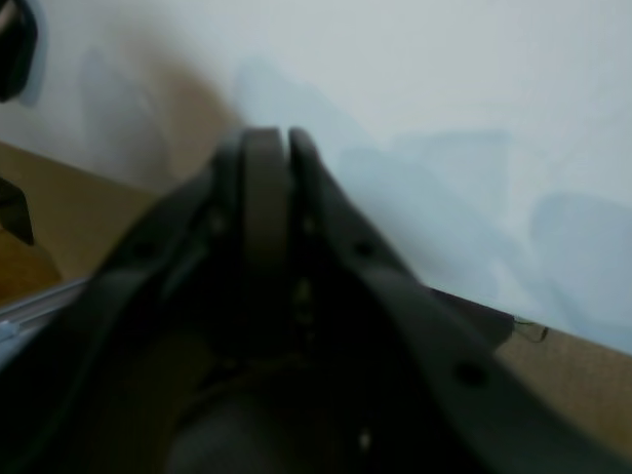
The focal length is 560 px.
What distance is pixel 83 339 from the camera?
0.069 meters

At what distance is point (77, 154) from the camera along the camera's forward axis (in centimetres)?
49.2

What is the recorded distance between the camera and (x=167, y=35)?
1.119 feet

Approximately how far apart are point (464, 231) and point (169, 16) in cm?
22.6

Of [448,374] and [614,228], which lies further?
[614,228]

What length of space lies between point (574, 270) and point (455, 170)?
0.056 meters

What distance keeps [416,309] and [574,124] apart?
0.146 meters

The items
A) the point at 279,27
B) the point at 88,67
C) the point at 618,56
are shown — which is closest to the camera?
the point at 618,56

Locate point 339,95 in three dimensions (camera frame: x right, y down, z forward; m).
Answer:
(0.010, -0.067, 0.261)

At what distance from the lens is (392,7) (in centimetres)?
22.7

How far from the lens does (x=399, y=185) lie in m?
0.254

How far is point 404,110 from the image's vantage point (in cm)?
23.9

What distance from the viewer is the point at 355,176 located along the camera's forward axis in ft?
0.884

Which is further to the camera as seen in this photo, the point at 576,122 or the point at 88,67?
the point at 88,67

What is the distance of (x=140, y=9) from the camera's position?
354mm

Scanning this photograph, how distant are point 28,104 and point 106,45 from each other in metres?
0.199

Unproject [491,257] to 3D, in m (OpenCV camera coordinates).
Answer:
(0.070, 0.007, 0.234)

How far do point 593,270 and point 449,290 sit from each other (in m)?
0.061

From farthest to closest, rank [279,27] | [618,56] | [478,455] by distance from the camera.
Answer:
[279,27] → [618,56] → [478,455]

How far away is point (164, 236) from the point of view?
0.088 meters

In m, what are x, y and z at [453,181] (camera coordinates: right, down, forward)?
(0.056, -0.024, 0.234)

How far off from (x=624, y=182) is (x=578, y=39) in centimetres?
4.9

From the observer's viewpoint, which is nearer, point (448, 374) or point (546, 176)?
point (448, 374)
